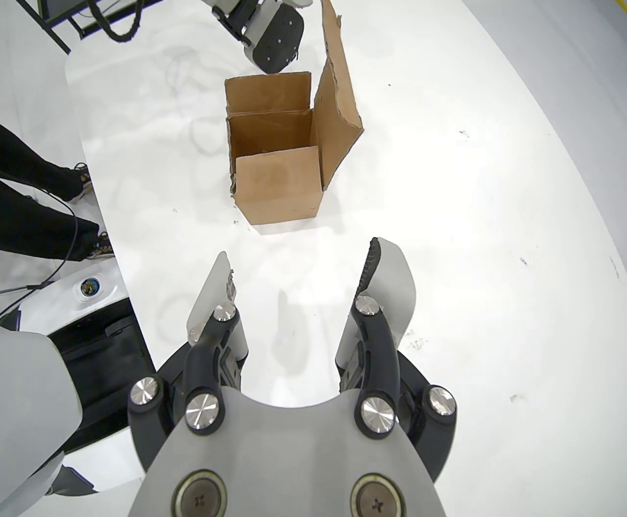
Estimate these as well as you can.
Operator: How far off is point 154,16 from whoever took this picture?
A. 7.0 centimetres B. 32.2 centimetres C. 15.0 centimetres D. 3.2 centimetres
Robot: B. 32.2 centimetres
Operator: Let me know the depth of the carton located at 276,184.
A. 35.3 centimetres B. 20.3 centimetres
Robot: B. 20.3 centimetres
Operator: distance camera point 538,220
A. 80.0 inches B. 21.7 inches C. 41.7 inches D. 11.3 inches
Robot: D. 11.3 inches
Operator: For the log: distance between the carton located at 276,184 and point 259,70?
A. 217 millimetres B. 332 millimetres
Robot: A. 217 millimetres
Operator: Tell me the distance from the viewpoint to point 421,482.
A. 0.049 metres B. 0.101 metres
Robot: A. 0.049 metres
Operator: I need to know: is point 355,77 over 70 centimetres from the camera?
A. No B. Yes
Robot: A. No
